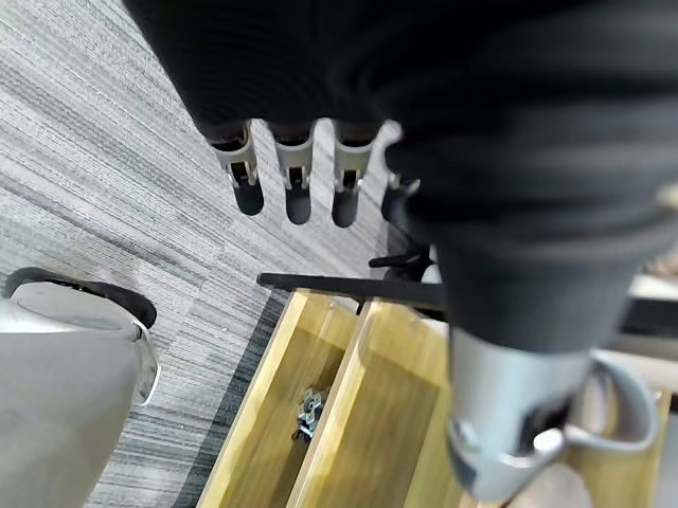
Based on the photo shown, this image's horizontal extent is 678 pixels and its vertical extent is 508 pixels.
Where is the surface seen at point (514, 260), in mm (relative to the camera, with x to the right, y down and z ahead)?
(27, -2, 55)

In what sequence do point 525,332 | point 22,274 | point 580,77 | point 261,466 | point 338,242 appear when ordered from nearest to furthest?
point 580,77 → point 525,332 → point 22,274 → point 261,466 → point 338,242

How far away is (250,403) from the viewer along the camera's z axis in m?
0.505

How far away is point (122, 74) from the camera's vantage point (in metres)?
0.482

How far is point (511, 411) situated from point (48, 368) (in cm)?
23.0

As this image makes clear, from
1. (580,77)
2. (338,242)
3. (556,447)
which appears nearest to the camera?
(580,77)

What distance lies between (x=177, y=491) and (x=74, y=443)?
518 millimetres

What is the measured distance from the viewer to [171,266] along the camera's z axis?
0.527 meters

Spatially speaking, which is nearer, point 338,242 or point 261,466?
point 261,466

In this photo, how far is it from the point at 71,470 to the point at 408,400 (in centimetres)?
38.1

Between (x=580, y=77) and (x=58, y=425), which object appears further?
(x=58, y=425)

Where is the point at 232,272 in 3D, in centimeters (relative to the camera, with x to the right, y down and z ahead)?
(-20.4, -0.3, 58.2)

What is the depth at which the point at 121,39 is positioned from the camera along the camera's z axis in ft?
1.570

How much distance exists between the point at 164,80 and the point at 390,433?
61.9 centimetres

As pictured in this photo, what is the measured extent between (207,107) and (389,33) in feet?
0.163

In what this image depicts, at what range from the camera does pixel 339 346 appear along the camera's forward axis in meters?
0.589

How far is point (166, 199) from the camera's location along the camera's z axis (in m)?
0.522

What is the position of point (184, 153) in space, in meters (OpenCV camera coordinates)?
(-0.264, -0.195, 0.535)

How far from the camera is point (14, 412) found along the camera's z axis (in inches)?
5.37

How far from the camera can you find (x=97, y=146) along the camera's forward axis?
470 millimetres

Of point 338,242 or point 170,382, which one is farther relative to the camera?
point 338,242

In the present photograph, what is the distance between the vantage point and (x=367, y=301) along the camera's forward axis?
0.393m

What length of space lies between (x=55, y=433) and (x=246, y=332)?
468 millimetres
